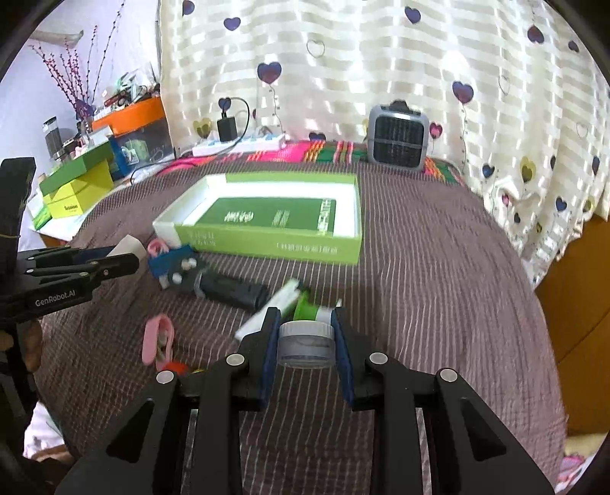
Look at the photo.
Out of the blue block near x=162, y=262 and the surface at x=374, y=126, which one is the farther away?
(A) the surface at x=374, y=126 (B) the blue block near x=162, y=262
A
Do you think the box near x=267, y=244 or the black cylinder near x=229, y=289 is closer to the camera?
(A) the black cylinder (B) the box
A
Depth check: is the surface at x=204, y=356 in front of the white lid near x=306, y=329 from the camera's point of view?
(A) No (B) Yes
A
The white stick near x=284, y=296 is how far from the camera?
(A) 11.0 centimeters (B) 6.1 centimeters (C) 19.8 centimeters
C
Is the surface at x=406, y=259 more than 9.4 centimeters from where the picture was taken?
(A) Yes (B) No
A
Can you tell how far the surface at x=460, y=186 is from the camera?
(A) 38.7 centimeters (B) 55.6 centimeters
A
